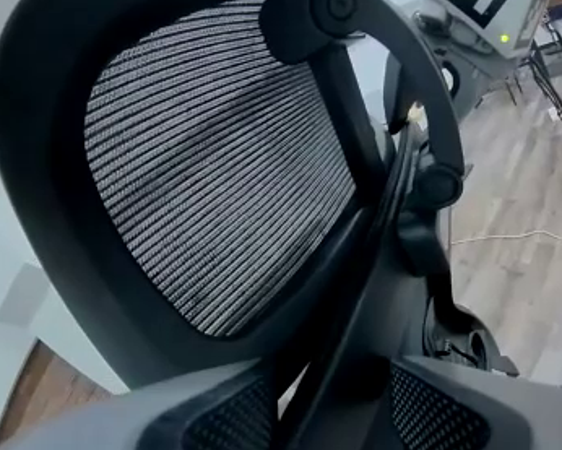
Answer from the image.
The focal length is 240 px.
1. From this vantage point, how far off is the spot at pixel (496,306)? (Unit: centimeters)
82.4 centimeters
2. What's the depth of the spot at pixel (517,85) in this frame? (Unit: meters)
1.824 meters
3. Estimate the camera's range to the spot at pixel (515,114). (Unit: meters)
1.640 meters
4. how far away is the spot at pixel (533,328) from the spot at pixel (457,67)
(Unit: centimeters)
111.9 centimeters
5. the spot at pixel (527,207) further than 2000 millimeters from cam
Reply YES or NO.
NO
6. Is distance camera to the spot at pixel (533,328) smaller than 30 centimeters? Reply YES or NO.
NO
